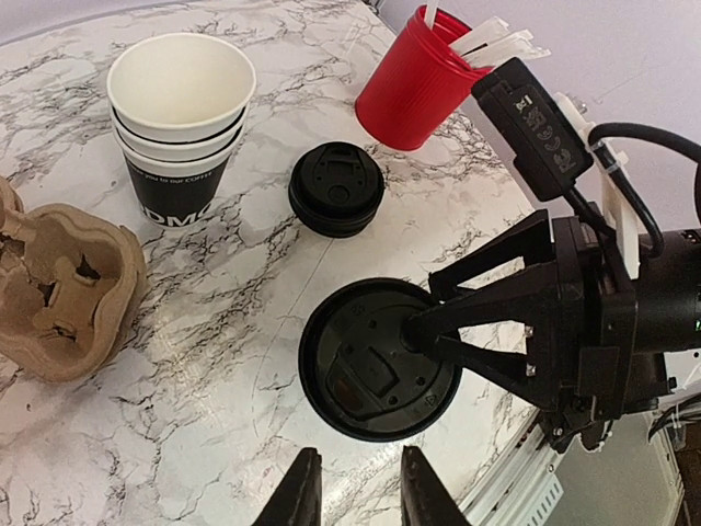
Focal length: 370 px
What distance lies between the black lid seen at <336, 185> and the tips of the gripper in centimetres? 27.0 cm
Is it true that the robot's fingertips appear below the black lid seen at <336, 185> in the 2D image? yes
